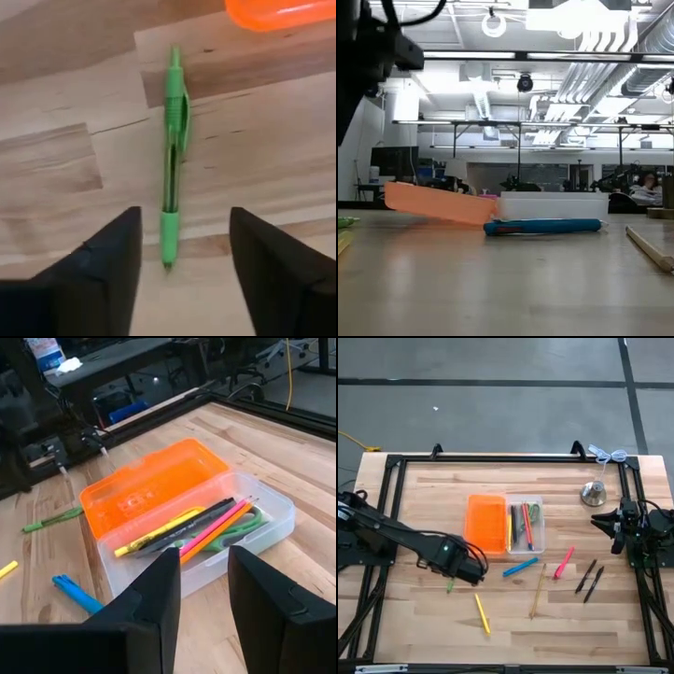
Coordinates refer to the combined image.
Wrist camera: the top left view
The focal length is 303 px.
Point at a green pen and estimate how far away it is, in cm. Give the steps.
Pixel: (173, 163)
Edges: (172, 265), (179, 51)
Span in pixels = sqrt((179 - 172)**2 + (265 - 51)**2) = 214 px
Real span ~ 13.6 cm
Depth = focal length * real span / span in pixels = 303 * 13.6 / 214 = 19.3 cm
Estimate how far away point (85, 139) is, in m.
0.190
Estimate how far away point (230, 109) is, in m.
0.179
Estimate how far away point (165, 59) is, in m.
0.175
